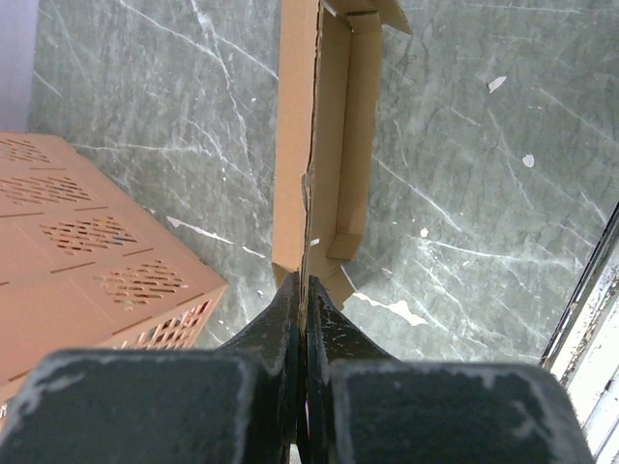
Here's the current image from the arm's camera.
Seen from the camera, the surface at (245, 131) lies at a depth of 16.3 inches.
The camera's distance to the surface at (537, 21) comes out to 11.9 inches.
The surface at (515, 214) has a depth from the camera of 12.9 inches.
The depth of the surface at (359, 95) is 14.1 inches.
The vector from the surface at (537, 21) to the surface at (359, 95) has a length of 6.0 inches.
Of the surface at (23, 353) and the surface at (191, 289), the one with the larger depth is the surface at (191, 289).
The distance from the camera to the surface at (143, 303) is 13.9 inches.
From the surface at (23, 353) to the surface at (245, 131) it is 11.0 inches.
